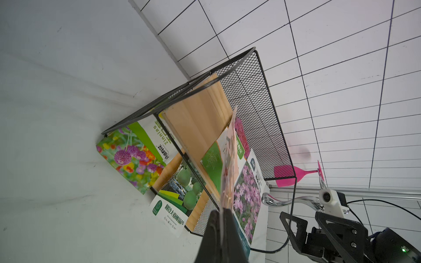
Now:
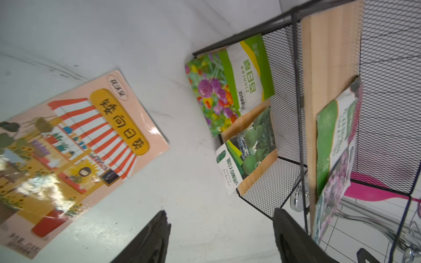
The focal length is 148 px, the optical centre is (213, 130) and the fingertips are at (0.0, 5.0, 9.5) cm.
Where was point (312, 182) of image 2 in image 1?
[219, 204]
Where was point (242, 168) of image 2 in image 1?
[184, 207]
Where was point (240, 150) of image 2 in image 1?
[176, 192]
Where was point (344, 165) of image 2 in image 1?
[249, 174]
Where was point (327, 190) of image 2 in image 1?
[235, 203]
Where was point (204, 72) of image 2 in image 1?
[117, 145]
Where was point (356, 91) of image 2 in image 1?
[233, 125]
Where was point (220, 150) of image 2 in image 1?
[154, 202]
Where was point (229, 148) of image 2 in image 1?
[163, 196]
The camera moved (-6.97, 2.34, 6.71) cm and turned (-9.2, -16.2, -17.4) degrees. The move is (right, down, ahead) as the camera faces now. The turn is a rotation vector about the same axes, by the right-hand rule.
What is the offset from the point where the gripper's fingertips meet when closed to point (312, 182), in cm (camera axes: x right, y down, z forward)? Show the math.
Same point in image 1: (219, 204)
Lens distortion: small
Corrected for the turn = (219, 204) rotated by (9.2, 16.2, 17.4) degrees = (241, 183)
Parallax in x = 241 - 312 = -71 px
Pixels from centre = 241 - 213 = 28 px
Depth = (focal length · move right - pixels from centre · move ahead) / parallax = (148 · (-6.97) - 28 · 6.71) / (-71) = (-1031.56 - 187.88) / (-71) = -1219.44 / (-71) = 17.2 cm
Right of the camera ≈ 11.6 cm
Down from the camera ≈ 5.7 cm
Offset = (right, down, depth) - fingertips = (11.6, 5.7, 17.2) - (0.0, 5.0, 9.5) = (11.6, 0.7, 7.7) cm
Would closing now pinch that exact spot? no
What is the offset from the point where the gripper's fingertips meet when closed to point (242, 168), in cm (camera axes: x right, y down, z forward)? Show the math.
Same point in image 1: (184, 207)
Lens distortion: small
Corrected for the turn = (184, 207) rotated by (9.2, 16.2, 17.4) degrees = (210, 172)
Parallax in x = 210 - 242 = -32 px
Pixels from centre = 210 - 213 = -3 px
Depth = (focal length · move right - pixels from centre · move ahead) / parallax = (148 · (-6.97) - (-3) · 6.71) / (-32) = (-1031.56 - (-20.13)) / (-32) = -1011.43 / (-32) = 31.6 cm
Right of the camera ≈ 6.2 cm
Down from the camera ≈ 7.6 cm
Offset = (right, down, depth) - fingertips = (6.2, 7.6, 31.6) - (0.0, 5.0, 9.5) = (6.2, 2.6, 22.1) cm
Would closing now pinch that exact spot? no
